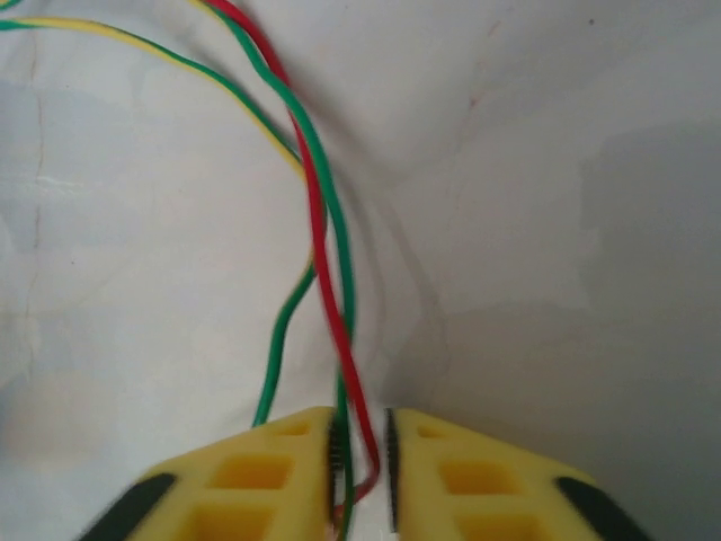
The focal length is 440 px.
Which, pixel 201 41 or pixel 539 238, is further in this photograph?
pixel 201 41

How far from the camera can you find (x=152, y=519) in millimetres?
55

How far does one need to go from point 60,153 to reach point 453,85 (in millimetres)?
149

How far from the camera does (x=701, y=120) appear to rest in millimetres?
62

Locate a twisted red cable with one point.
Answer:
[321, 258]

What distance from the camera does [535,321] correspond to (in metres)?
0.08

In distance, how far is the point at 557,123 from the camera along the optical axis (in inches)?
2.82

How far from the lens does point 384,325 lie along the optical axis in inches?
3.73

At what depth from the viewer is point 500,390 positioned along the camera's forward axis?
0.272 ft

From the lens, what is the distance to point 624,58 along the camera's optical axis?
0.215ft

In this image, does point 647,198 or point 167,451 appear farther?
point 167,451

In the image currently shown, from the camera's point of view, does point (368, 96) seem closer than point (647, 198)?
No

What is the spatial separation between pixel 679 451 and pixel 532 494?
0.090 feet

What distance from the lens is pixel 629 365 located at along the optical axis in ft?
0.23

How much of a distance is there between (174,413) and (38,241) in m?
0.10

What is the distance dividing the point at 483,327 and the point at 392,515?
0.04 metres

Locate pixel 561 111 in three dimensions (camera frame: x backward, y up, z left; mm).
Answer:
(-71, 26, -33)

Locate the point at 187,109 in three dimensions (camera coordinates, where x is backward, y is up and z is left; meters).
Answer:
(-0.119, 0.044, 0.046)
